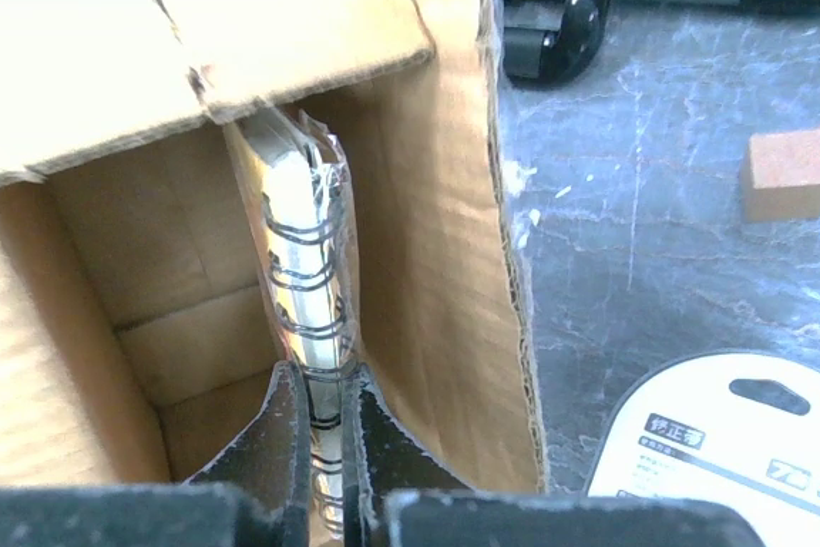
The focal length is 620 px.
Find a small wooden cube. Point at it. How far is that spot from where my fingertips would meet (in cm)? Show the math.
Where the fingertips would meet: at (330, 374), depth ≈ 15.0 cm
Small wooden cube: at (790, 178), depth ≈ 22.6 cm
Ahead = object depth - fingertip depth = 22.6 - 15.0 = 7.6 cm
Right of the fingertips ≈ 17.0 cm
Down from the fingertips ≈ -6.4 cm
Distance = √(ahead² + right² + down²) = √(7.6² + 17.0² + (-6.4)²) = 19.7 cm
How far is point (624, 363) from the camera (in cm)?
24.8
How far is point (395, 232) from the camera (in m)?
0.162
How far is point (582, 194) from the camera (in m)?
0.283
